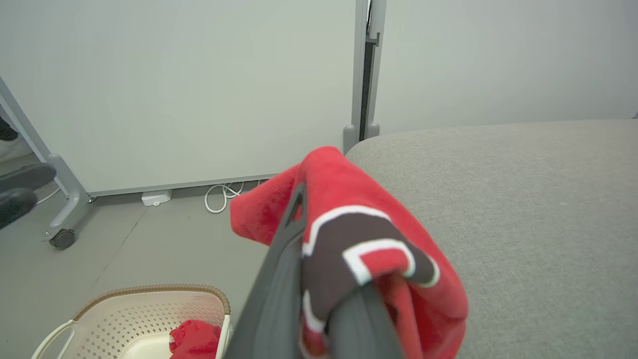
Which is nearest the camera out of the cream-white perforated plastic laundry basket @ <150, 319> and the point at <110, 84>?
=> The cream-white perforated plastic laundry basket @ <150, 319> is closer to the camera.
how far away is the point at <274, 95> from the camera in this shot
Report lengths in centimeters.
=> 71.2 cm.
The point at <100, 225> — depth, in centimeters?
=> It's about 81.7 cm away.
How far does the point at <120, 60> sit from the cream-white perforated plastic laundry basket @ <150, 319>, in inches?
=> approx 25.0 in
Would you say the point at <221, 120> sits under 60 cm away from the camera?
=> no
